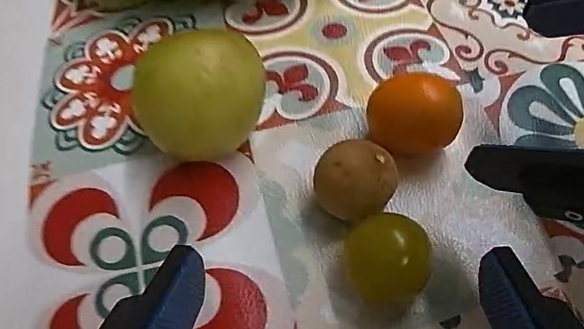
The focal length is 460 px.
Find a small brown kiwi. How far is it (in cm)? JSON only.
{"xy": [356, 176], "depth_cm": 14.5}
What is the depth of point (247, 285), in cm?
14.8
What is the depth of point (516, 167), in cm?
11.8
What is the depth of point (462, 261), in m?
0.155
